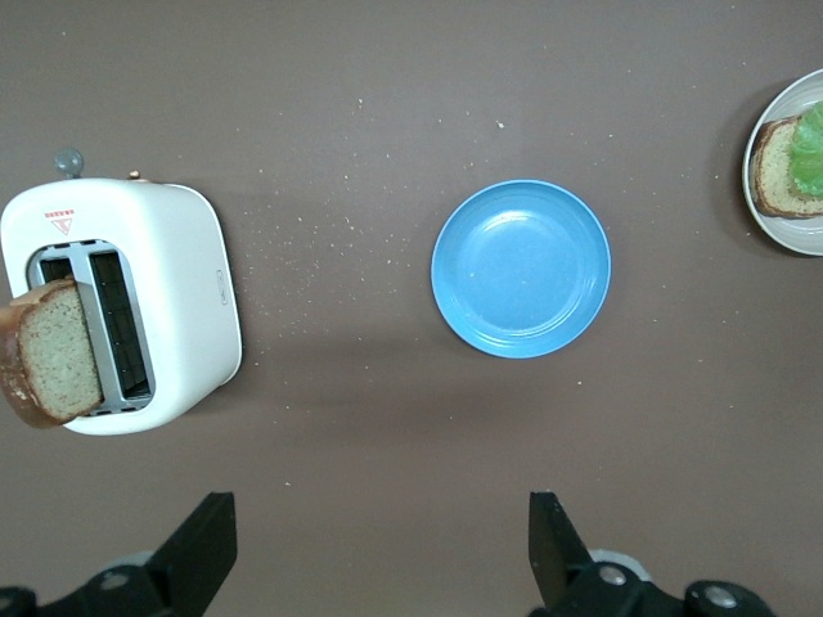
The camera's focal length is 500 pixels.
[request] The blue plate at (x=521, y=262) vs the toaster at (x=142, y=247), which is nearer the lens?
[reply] the toaster
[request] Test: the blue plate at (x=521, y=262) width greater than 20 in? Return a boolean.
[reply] false
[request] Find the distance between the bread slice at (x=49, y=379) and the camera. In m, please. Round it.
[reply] ~0.37 m
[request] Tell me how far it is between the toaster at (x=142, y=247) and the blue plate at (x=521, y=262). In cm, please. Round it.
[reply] ~38 cm
